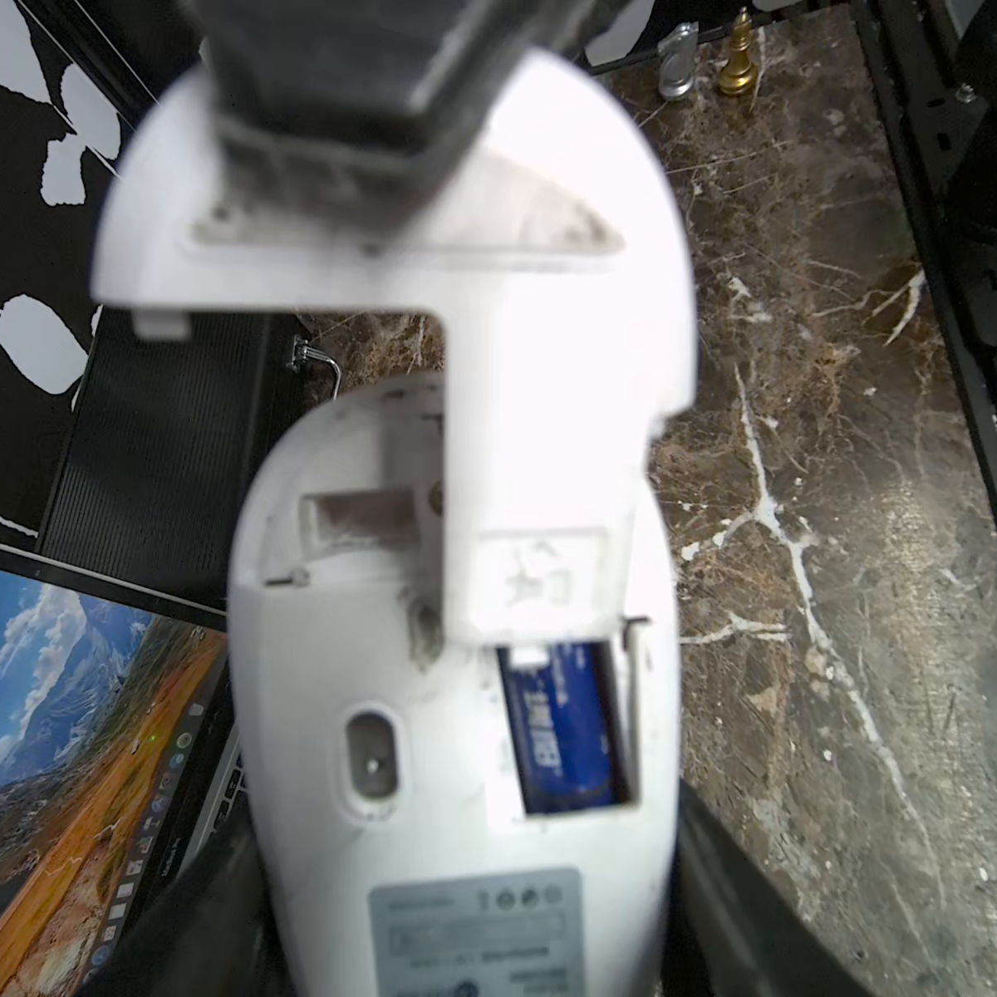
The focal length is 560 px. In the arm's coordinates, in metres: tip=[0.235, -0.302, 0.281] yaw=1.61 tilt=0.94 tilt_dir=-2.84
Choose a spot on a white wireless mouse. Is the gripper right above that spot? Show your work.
White wireless mouse: pixel (448, 734)
Spot straight below the gripper: (470, 800)
Offset right in the image: about 0.008 m, ignoring height (the point only appears left of the landing spot because of the viewpoint)
Offset up in the image: about 0.009 m
Image right, in the arm's axes = (cos(yaw), sin(yaw)) = (cos(1.61), sin(1.61)) = (-0.039, 0.999)
Image up, in the arm's axes = (-sin(yaw), cos(yaw)) = (-0.999, -0.039)
Move = offset right * image right + offset up * image up = 0.008 * (-0.039, 0.999) + 0.009 * (-0.999, -0.039) = (-0.009, 0.008) m
New position = tip + move = (0.235, -0.302) + (-0.009, 0.008) = (0.226, -0.294) m
Length of the move = sqrt((-0.009)^2 + 0.008^2) = 0.012 m
Lined up (within 0.02 m)? 0.012 < 0.02, so yes
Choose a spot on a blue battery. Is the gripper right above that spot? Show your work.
Blue battery: pixel (558, 726)
Spot straight below the gripper: (470, 800)
Offset right in the image: about 0.021 m
Offset up in the image: about 0.009 m
Image right, in the arm's axes = (cos(yaw), sin(yaw)) = (cos(1.61), sin(1.61)) = (-0.039, 0.999)
Image up, in the arm's axes = (-sin(yaw), cos(yaw)) = (-0.999, -0.039)
Move = offset right * image right + offset up * image up = 0.021 * (-0.039, 0.999) + 0.009 * (-0.999, -0.039) = (-0.010, 0.021) m
New position = tip + move = (0.235, -0.302) + (-0.010, 0.021) = (0.225, -0.281) m
Length of the move = sqrt((-0.010)^2 + 0.021^2) = 0.023 m
Lined up (within 0.02 m)? 0.023 >= 0.02, so no
